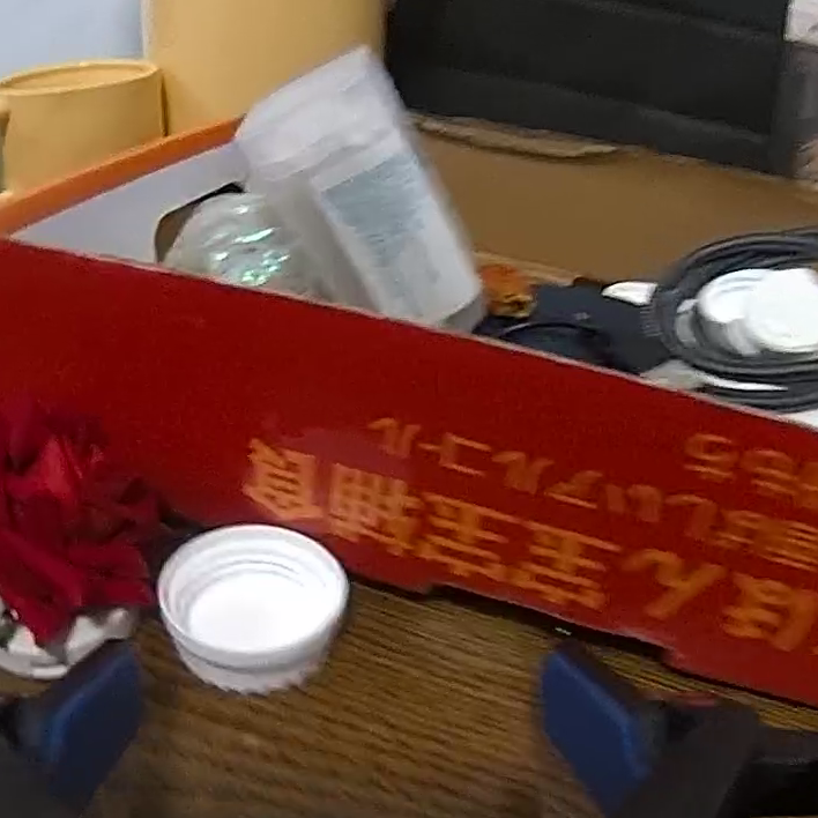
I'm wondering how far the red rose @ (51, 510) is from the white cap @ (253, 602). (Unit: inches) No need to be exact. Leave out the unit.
2
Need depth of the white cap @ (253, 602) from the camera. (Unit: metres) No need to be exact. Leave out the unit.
0.19
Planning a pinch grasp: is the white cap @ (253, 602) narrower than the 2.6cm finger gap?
Nope.
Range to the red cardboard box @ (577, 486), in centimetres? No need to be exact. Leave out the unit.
17
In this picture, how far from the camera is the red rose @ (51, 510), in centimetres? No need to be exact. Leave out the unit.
17
